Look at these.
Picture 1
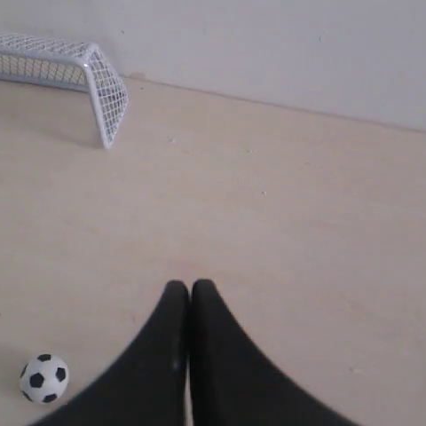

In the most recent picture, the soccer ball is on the left.
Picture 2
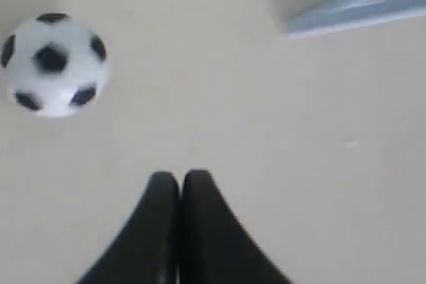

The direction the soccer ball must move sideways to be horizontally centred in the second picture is right.
